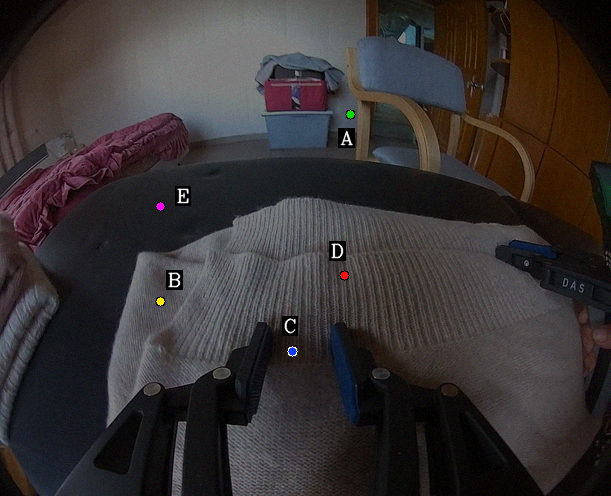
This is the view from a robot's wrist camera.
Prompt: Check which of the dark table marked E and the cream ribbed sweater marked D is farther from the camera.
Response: The dark table.

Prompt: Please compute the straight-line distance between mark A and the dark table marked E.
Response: About 226.6 centimetres.

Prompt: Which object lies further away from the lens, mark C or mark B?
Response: Mark B.

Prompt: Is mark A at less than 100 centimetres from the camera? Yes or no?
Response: No.

